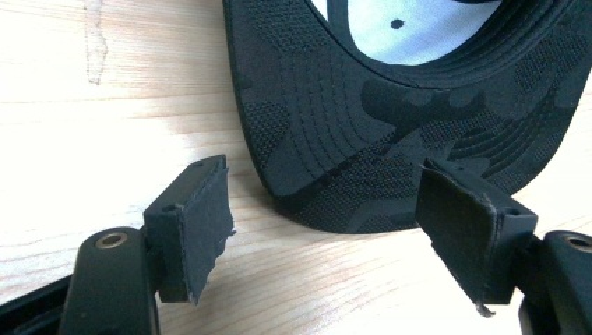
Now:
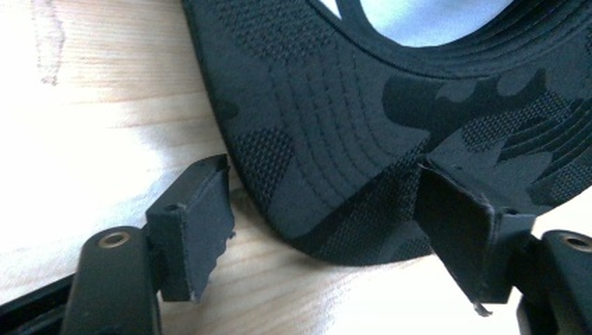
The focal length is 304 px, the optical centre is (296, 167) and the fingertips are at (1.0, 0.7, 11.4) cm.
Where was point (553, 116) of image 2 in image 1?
[491, 129]
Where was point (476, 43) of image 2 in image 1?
[436, 67]
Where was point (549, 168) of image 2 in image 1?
[488, 171]
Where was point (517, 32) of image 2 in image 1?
[466, 62]
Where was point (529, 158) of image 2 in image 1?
[472, 161]
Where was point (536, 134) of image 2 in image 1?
[478, 142]
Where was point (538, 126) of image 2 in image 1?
[479, 135]
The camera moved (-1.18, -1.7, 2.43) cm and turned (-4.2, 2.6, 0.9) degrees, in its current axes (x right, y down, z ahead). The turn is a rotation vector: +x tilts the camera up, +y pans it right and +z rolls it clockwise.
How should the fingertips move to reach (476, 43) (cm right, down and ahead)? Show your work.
Same point in image 1: (436, 67)
Lens distortion: small
Without the rotation = (436, 67) rotated by (4.2, -2.6, -0.9) degrees = (421, 42)
Shift in x = 421 - 476 = -55 px
Pixels from centre = 421 - 296 = 125 px
Depth = (focal length * move right - pixels from centre * move ahead) / shift = (304 * (-1.18) - 125 * 2.43) / (-55) = (-358.72 - 303.75) / (-55) = -662.47 / (-55) = 12.0 cm
Right of the camera = (x - centre x) * depth / focal length = (476 - 296) * 12.0 / 304 = 7.1 cm
Down from the camera = (y - centre y) * depth / focal length = (43 - 167) * 12.0 / 304 = -4.9 cm
Offset = (right, down, depth) - fingertips = (7.1, -4.9, 12.0) - (1.0, 0.7, 11.4) = (6.1, -5.6, 0.6) cm
Would closing now pinch that exact spot? no
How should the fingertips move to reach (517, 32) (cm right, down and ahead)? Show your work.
Same point in image 1: (466, 62)
Lens distortion: small
Without the rotation = (466, 62) rotated by (4.2, -2.6, -0.9) degrees = (451, 37)
Shift in x = 451 - 517 = -66 px
Pixels from centre = 451 - 296 = 155 px
Depth = (focal length * move right - pixels from centre * move ahead) / shift = (304 * (-1.18) - 155 * 2.43) / (-66) = (-358.72 - 376.65) / (-66) = -735.37 / (-66) = 11.1 cm
Right of the camera = (x - centre x) * depth / focal length = (517 - 296) * 11.1 / 304 = 8.1 cm
Down from the camera = (y - centre y) * depth / focal length = (32 - 167) * 11.1 / 304 = -4.9 cm
Offset = (right, down, depth) - fingertips = (8.1, -4.9, 11.1) - (1.0, 0.7, 11.4) = (7.1, -5.6, -0.3) cm
Would closing now pinch that exact spot? no
